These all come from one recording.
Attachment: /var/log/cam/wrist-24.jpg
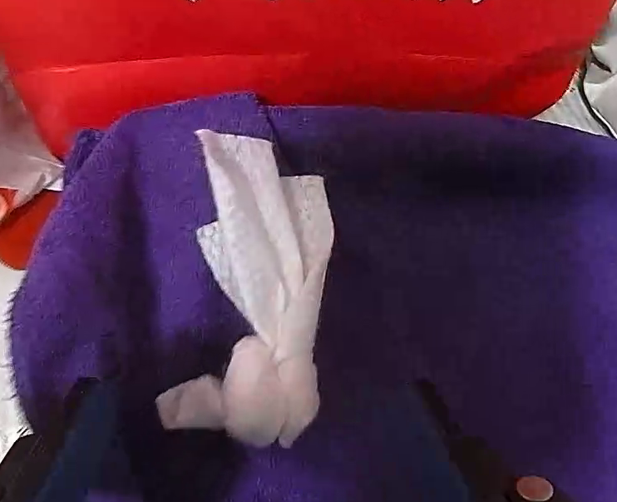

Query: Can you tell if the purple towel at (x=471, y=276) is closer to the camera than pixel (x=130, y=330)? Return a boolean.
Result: False
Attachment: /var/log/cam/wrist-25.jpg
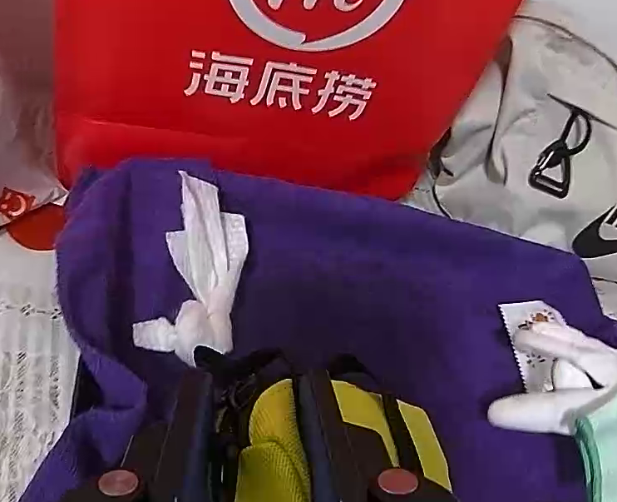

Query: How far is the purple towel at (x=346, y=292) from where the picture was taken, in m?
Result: 0.291 m.
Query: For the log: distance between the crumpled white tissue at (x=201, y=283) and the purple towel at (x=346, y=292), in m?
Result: 0.091 m.
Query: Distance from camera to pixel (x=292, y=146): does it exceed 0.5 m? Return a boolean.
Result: False
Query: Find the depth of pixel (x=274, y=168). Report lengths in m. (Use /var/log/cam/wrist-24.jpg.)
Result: 0.155 m.
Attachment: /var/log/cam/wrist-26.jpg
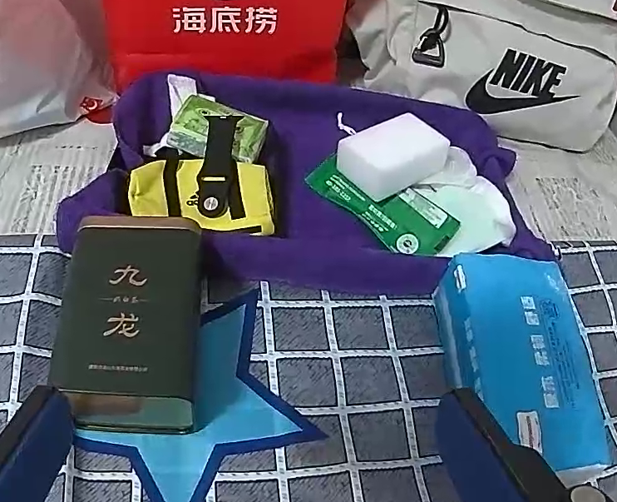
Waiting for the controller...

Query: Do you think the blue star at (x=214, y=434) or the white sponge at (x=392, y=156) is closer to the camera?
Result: The blue star.
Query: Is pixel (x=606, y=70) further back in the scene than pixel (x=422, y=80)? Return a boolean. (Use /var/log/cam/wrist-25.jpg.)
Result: True
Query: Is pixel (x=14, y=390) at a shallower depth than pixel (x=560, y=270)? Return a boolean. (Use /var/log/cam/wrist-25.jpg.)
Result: True
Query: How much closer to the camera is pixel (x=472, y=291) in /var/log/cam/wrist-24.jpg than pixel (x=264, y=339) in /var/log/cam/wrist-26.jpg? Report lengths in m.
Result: 0.154 m.
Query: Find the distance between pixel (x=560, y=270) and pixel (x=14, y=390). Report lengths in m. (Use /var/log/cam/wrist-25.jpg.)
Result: 0.354 m.
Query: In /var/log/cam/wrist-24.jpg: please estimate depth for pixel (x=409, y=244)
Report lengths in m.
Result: 0.184 m.
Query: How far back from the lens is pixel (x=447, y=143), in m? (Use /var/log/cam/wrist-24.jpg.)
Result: 0.177 m.
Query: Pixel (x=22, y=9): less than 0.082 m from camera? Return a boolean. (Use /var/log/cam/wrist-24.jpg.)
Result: False
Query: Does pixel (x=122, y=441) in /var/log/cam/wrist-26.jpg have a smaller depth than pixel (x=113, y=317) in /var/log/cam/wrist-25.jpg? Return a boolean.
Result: False
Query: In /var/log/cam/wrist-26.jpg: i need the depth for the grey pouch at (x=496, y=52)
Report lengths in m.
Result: 0.466 m.
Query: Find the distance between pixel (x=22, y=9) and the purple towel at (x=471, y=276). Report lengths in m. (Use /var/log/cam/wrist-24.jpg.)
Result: 0.176 m.
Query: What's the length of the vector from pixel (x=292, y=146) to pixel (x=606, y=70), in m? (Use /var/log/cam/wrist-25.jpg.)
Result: 0.236 m.
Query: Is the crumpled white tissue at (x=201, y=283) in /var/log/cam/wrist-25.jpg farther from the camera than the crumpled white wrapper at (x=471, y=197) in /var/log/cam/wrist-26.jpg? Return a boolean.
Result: False
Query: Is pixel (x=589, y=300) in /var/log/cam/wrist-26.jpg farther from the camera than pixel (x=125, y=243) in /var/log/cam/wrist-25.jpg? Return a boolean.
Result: True
